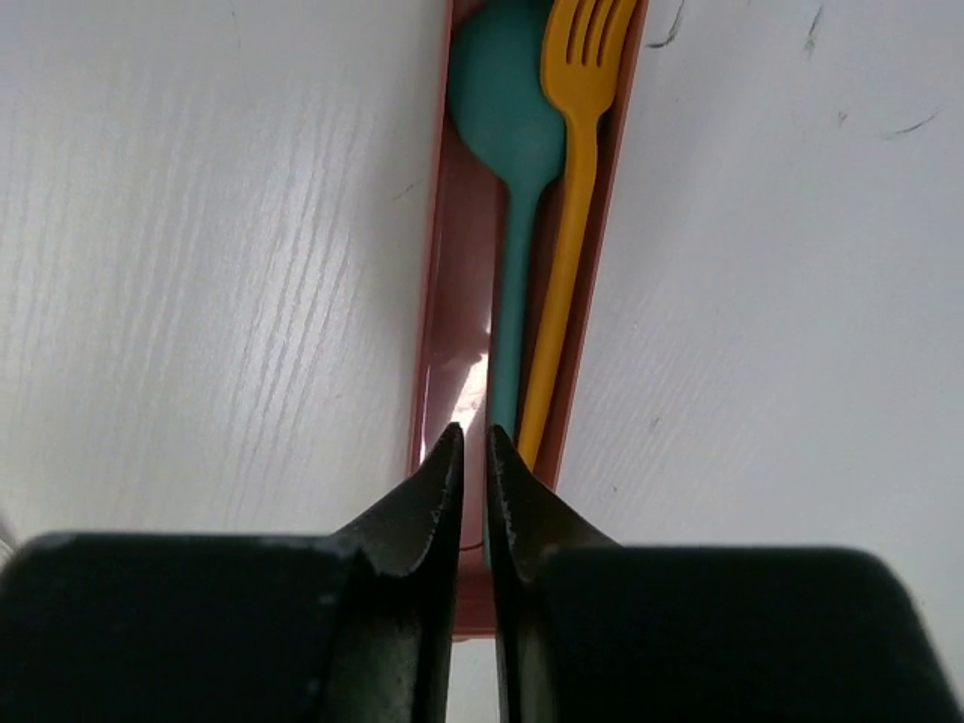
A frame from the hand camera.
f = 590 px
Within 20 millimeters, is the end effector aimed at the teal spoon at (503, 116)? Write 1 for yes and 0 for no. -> 0
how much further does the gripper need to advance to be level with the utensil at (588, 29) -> Around 6.7 centimeters to go.
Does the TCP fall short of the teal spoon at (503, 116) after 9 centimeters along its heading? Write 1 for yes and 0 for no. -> 0
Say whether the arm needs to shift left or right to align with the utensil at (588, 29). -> right
